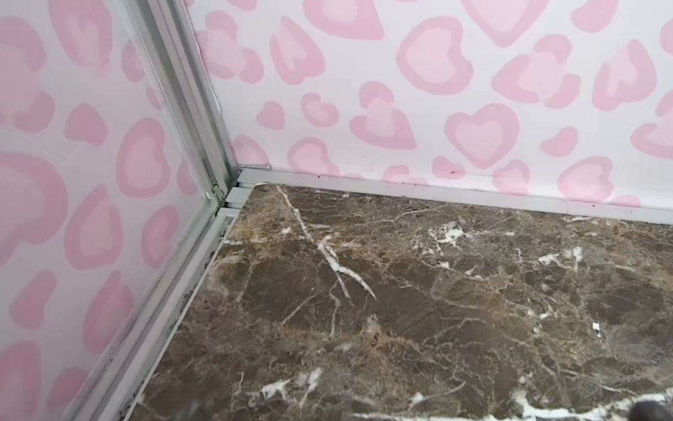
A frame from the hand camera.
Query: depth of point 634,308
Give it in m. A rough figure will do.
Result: Approximately 0.33m.
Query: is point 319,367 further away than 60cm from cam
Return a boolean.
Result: false
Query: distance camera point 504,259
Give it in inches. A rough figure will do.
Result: Around 15in.
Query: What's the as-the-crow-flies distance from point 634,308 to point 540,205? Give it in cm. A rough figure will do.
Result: Around 12cm, point to point.
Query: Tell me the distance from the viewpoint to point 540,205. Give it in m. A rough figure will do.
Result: Approximately 0.41m.
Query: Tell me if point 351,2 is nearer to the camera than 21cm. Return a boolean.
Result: false
